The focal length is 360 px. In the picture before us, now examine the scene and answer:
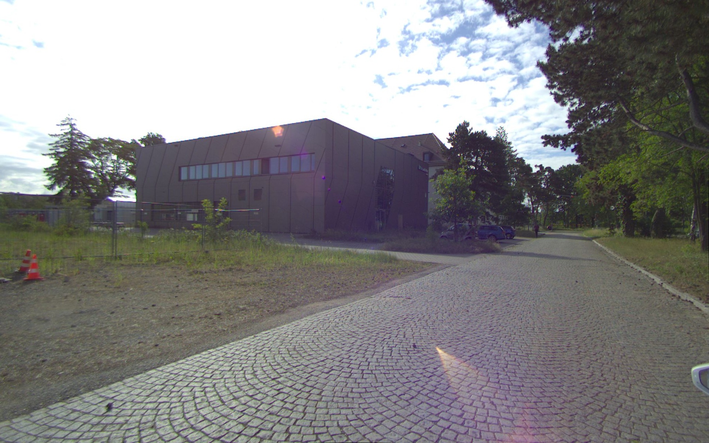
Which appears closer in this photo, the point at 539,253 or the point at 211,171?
the point at 539,253

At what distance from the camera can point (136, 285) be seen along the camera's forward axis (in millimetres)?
7546

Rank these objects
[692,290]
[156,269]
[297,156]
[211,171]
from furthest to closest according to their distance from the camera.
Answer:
[211,171], [297,156], [156,269], [692,290]

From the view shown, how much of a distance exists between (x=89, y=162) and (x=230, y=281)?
295ft

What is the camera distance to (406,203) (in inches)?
1936

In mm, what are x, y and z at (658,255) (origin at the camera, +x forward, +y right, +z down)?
(14110, 11685, 1176)

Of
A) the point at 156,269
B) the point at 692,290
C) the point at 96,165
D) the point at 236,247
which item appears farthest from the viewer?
the point at 96,165

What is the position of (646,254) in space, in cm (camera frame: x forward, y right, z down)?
(1561, 1242, 123)

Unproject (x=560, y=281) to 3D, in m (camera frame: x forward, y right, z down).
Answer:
(9.33, 5.22, 1.41)

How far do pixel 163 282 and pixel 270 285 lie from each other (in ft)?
7.50

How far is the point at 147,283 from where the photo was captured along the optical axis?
25.8 ft

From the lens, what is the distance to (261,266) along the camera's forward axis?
11002 mm

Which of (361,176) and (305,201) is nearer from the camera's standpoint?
(305,201)

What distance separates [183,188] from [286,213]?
51.9ft

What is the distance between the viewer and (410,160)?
4977 centimetres

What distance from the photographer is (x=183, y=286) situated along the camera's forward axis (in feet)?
25.2

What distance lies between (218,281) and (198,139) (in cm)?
3716

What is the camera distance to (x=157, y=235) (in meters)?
21.5

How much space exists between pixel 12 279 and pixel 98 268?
190cm

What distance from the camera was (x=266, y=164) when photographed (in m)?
40.6

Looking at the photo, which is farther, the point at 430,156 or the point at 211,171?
the point at 430,156

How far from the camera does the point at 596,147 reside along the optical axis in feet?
51.9

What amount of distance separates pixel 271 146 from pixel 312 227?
1145cm
